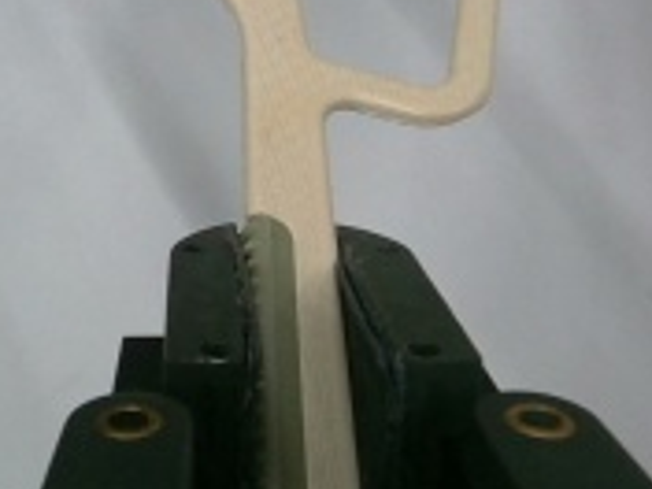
- Tell me how far into the scene the surface at (346, 442) sits, measured from the camera.
- 8.2 cm.
- quick q: the surface at (53, 224) under 30 cm from the cam?
- Yes.
- distance from camera to the surface at (413, 150)?
- 20.4 cm.
- The surface at (583, 324) is how far from the camera?
- 18.6 cm.
- What's the straight distance from the surface at (94, 42) over to the surface at (583, 324)?
- 14.7 cm.
- In this picture, how far from the camera is the surface at (94, 42)?
- 22.2 cm.
